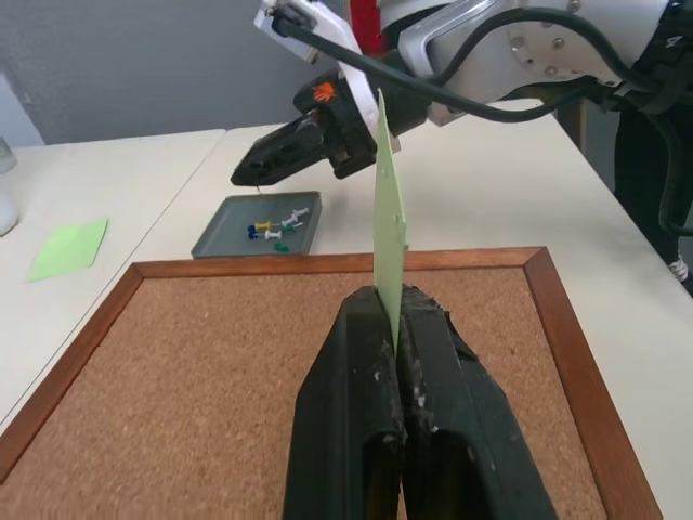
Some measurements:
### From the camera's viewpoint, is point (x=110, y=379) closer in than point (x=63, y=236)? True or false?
True

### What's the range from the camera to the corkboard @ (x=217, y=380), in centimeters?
27

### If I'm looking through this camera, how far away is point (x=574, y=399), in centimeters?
23

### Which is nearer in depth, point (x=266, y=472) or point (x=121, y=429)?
point (x=266, y=472)

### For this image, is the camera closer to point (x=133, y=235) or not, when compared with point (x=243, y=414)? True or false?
False

